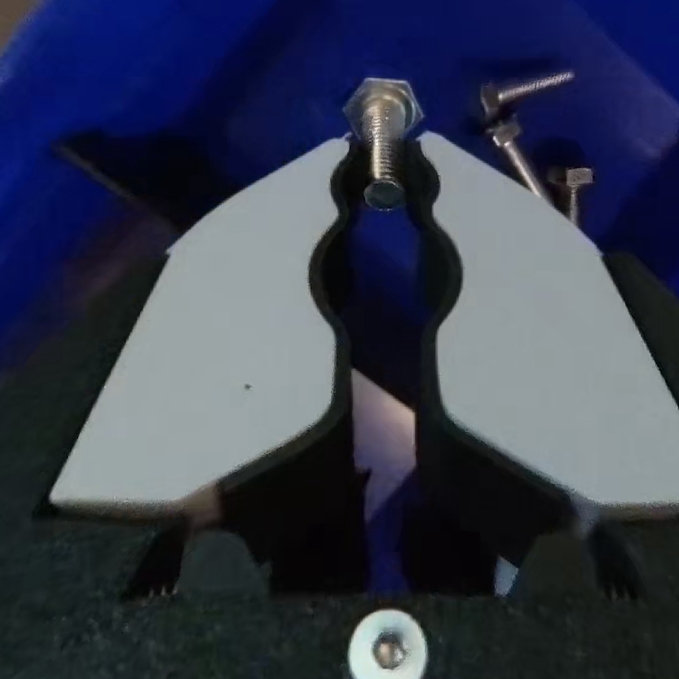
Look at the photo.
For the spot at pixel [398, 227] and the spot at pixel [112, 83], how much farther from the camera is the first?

That's about 83 mm.

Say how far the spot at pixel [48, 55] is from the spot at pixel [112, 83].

Roughly 30 mm in a straight line.

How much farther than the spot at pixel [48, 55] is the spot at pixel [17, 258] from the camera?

That's about 69 mm.

